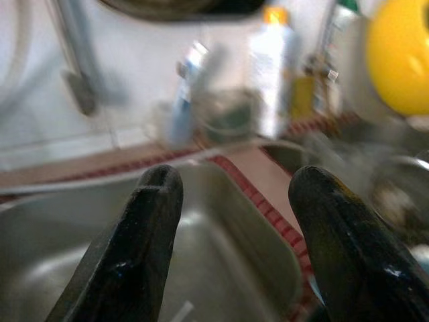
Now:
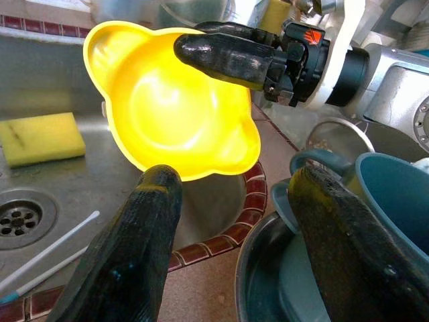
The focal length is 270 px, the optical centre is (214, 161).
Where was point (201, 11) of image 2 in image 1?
[235, 118]
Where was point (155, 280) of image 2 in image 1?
on the gripper
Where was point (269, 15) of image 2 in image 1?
[297, 89]
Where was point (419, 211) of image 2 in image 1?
out of view
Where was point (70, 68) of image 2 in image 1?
hidden
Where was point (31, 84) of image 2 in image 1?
hidden
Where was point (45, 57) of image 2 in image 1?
[134, 186]
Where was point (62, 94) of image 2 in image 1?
hidden
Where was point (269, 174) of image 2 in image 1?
hidden
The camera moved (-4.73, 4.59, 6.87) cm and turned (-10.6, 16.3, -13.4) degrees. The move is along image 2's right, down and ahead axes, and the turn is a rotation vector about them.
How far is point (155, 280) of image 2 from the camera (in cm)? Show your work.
Same point in image 1: it moves with the camera, so can't triangulate
Depth by eye ≈ 6.9 cm
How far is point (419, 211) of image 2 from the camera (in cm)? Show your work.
Same point in image 1: out of view, so can't triangulate
Depth by eye ≈ 15.5 cm
